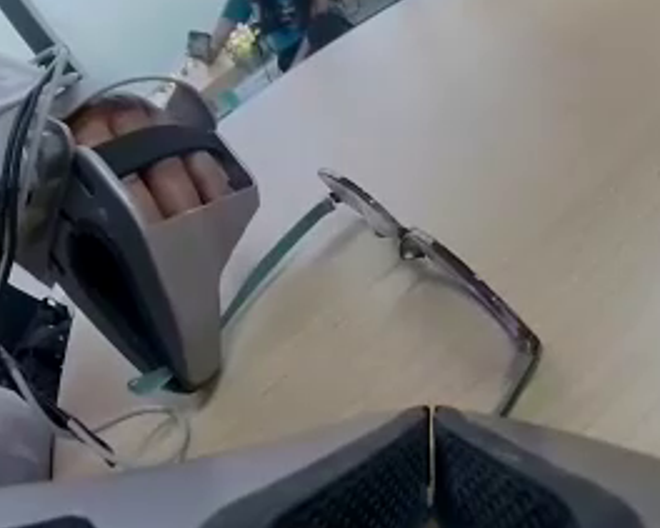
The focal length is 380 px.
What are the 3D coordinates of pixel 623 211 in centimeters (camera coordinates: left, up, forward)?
(-11.5, 1.9, 12.0)

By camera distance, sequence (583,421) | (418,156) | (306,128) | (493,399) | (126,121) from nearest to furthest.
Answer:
(583,421) → (493,399) → (126,121) → (418,156) → (306,128)

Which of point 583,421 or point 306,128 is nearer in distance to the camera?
point 583,421

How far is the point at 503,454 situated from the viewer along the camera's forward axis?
0.08 m

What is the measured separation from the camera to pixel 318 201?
0.806 feet

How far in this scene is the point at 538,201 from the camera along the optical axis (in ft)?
0.48

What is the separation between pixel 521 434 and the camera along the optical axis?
0.269ft

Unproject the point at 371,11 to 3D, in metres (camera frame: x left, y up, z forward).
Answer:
(-0.166, 1.402, 1.850)

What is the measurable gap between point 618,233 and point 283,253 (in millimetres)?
177

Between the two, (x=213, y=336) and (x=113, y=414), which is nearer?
(x=213, y=336)

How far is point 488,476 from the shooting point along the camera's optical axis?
80 millimetres

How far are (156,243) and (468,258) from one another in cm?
12.6

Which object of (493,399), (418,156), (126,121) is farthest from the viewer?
(418,156)

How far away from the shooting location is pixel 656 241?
10.5cm

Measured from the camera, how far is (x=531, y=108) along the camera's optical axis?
18.4 centimetres

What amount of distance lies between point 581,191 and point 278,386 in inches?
6.35

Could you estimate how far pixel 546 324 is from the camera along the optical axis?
0.12m

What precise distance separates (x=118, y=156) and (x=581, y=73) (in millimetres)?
251

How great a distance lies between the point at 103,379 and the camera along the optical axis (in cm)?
27.1

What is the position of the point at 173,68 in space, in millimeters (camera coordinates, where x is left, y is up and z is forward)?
(808, 925, 1745)

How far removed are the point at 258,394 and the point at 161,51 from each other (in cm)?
200.6

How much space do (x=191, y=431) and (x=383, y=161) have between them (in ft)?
0.61

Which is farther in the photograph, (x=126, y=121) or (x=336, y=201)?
(x=336, y=201)
